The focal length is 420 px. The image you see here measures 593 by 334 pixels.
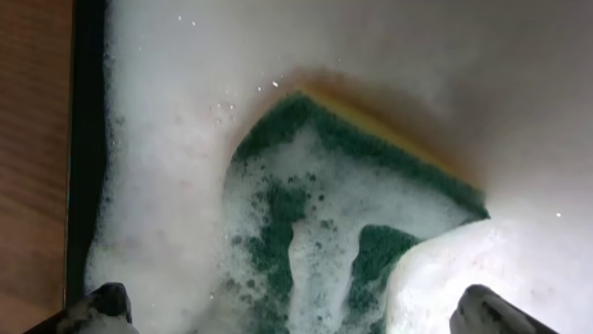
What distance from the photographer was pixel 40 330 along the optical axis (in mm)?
69

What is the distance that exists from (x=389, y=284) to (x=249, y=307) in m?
0.056

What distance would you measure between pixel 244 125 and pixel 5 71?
0.105 m

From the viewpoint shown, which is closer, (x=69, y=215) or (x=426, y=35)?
(x=426, y=35)

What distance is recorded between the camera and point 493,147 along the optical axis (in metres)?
0.144

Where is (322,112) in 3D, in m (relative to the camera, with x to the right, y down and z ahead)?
(0.009, -0.018, 0.140)

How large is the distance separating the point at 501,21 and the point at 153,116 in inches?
5.05

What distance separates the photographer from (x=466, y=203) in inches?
5.84

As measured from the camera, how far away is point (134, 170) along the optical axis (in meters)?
0.172

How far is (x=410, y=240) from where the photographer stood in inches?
5.92

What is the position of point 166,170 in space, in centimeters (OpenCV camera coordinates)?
(-5.3, 0.1, 16.8)

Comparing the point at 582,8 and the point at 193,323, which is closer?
the point at 582,8

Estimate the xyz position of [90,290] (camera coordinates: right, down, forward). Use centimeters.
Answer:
(-9.8, 5.9, 19.7)

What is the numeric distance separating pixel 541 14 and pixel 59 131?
0.611 ft

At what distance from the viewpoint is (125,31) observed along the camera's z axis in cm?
15.4

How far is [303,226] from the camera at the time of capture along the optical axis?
0.150 meters

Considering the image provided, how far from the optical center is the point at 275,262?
0.157 meters

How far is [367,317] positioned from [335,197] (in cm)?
5.3

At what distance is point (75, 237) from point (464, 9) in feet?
0.610

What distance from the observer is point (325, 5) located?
139 mm
